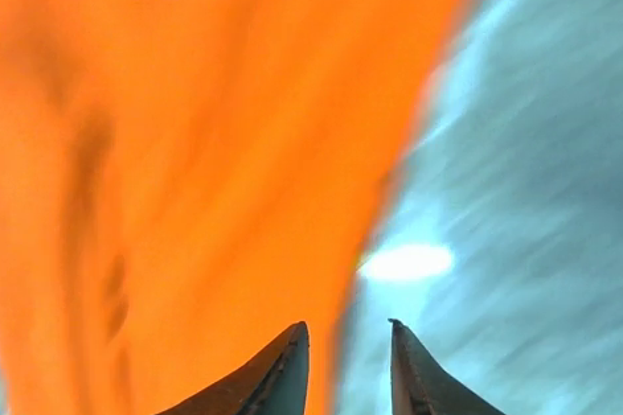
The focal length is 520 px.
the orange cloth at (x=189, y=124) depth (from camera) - 7.9 inches
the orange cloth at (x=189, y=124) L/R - left
